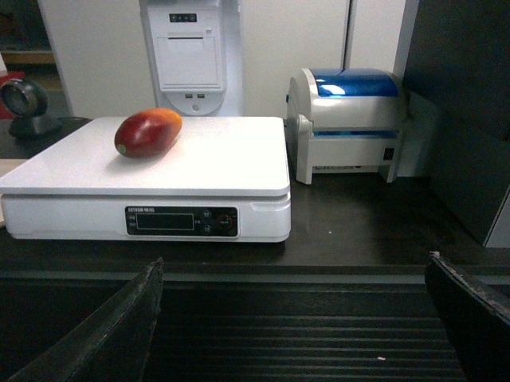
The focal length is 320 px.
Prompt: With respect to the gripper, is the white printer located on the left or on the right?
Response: right

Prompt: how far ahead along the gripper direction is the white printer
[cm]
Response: 41.7 centimeters

